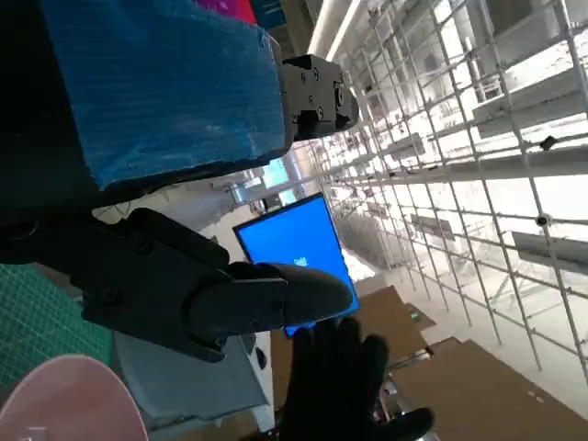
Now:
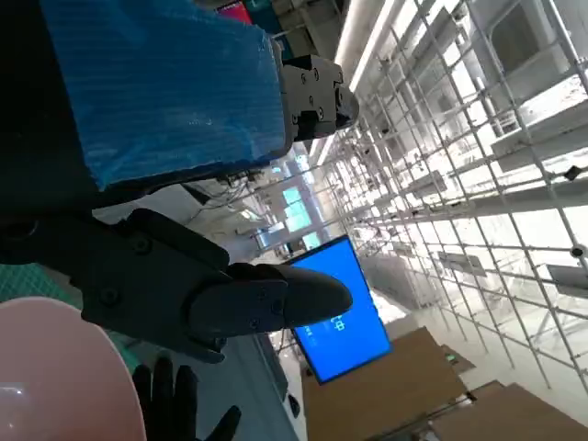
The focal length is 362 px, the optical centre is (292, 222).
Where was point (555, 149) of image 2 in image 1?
[534, 118]
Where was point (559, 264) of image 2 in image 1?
[524, 231]
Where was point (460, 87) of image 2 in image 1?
[448, 47]
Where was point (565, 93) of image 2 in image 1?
[551, 60]
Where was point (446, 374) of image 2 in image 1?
[409, 329]
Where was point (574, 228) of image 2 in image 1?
[542, 198]
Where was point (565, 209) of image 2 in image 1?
[536, 179]
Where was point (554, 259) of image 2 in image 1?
[519, 227]
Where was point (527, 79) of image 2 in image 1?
[516, 42]
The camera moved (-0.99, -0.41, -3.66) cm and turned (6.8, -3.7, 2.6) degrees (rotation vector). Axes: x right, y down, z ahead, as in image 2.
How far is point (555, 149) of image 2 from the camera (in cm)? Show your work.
Same point in image 1: (534, 118)
Lens distortion: small
Without the rotation = (534, 118) rotated by (-6.8, 3.7, -2.6) degrees = (557, 148)
Parallax in x = 557 - 555 = 2 px, too small to triangulate
Depth ≈ 280.8 cm
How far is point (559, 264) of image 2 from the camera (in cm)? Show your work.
Same point in image 1: (524, 231)
Lens distortion: small
Without the rotation = (524, 231) rotated by (-6.8, 3.7, -2.6) degrees = (562, 264)
Parallax in x = 562 - 559 = 3 px, too small to triangulate
Depth ≈ 326.8 cm
